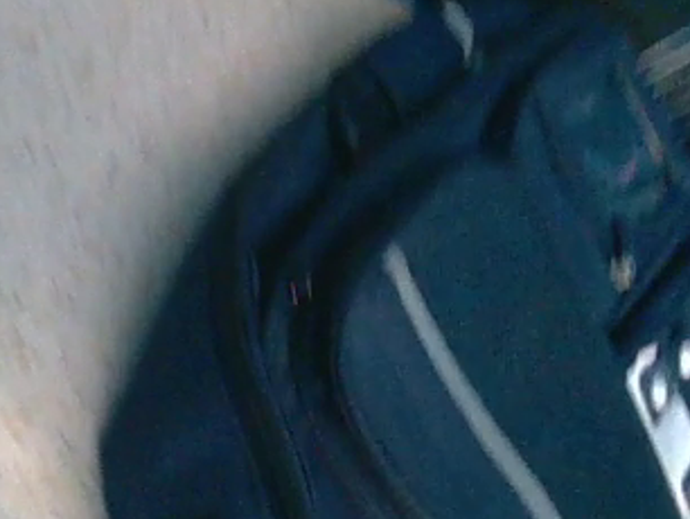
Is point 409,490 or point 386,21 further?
point 386,21

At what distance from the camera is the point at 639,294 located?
0.468 meters

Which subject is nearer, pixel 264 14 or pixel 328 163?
pixel 328 163

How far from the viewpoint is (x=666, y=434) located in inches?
17.95

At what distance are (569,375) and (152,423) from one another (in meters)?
0.192

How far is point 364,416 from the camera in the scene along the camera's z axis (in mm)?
280

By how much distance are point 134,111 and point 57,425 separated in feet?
0.442

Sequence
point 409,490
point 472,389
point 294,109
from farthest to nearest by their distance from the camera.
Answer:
point 294,109
point 472,389
point 409,490

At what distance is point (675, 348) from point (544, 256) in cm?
11.9

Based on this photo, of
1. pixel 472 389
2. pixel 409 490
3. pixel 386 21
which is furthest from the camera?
pixel 386 21

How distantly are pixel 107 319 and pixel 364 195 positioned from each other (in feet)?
0.339

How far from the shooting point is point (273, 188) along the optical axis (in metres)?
0.318

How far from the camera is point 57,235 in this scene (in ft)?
0.977

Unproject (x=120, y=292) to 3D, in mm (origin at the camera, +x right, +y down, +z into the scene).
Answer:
(-81, 12, 308)

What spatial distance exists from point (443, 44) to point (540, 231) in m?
0.101

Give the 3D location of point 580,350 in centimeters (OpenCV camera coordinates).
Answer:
(10.0, 4.0, 39.9)

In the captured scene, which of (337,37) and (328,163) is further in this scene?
(337,37)

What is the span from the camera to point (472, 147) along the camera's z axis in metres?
0.390

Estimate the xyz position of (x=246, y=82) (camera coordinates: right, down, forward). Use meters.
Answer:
(-0.045, -0.080, 0.400)

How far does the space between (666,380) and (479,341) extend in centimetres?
16.4

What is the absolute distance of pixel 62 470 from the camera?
0.267m

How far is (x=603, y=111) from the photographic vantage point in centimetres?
48.7

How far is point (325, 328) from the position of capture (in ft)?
0.940
